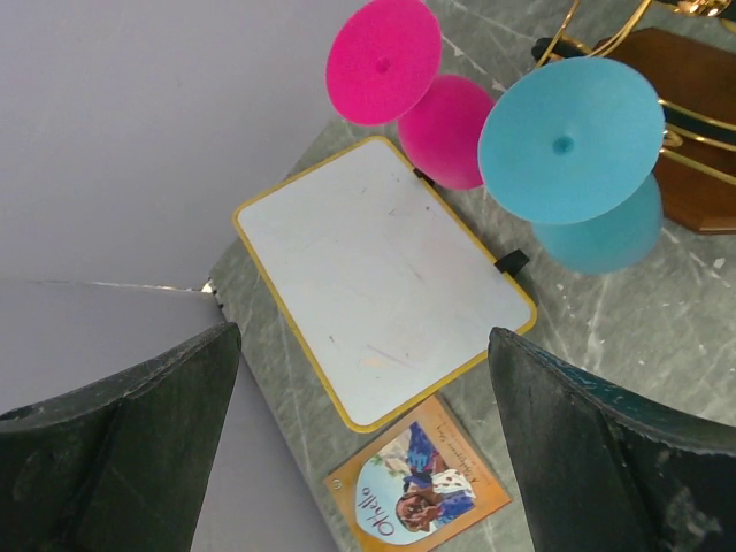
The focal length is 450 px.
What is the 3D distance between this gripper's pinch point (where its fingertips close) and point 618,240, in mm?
202

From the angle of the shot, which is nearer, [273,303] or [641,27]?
[641,27]

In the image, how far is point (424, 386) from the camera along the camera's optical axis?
408 mm

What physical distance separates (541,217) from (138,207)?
0.54 metres

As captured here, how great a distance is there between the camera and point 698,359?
0.38 m

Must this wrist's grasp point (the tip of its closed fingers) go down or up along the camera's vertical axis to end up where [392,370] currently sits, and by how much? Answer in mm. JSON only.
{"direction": "down", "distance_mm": 66}

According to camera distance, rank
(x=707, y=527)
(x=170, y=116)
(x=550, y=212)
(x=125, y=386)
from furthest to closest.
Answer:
(x=170, y=116)
(x=550, y=212)
(x=125, y=386)
(x=707, y=527)

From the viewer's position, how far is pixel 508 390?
0.426 ft

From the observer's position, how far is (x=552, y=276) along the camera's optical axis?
45.2 cm

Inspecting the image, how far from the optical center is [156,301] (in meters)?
0.69

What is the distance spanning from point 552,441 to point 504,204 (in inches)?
5.15

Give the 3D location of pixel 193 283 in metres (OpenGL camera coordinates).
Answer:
(-0.290, -0.007, -0.752)

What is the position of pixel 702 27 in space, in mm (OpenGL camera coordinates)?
(302, 227, -402)

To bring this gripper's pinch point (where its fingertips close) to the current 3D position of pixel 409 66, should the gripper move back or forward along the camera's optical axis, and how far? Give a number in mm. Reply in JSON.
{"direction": "forward", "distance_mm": 103}

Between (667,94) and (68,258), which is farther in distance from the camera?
(68,258)

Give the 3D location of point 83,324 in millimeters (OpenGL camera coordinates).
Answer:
(-362, -59, -570)

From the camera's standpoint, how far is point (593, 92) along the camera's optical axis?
0.634 ft

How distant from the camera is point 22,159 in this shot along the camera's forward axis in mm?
454

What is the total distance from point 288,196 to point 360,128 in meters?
0.16

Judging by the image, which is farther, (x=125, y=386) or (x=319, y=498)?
(x=319, y=498)

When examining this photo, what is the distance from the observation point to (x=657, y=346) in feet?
1.30

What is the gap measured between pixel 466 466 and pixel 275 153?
0.47m

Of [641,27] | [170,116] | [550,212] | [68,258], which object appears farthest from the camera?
[68,258]

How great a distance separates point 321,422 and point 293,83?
43.8 cm

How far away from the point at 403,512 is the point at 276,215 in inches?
14.47

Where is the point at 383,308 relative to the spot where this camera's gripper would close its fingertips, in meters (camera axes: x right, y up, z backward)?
(0.015, -0.011, -0.299)

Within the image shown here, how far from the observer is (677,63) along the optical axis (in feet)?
1.30
